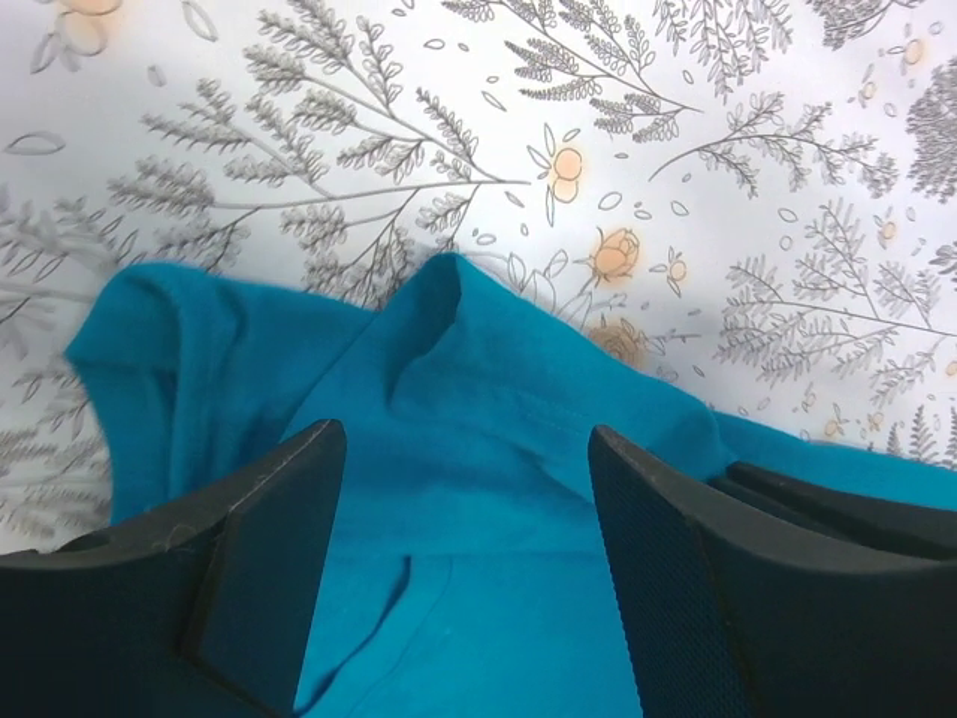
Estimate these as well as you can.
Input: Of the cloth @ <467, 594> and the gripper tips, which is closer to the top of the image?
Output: The gripper tips.
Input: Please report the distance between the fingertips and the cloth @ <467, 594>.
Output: About 10.9 cm.
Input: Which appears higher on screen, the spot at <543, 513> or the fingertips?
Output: The fingertips.
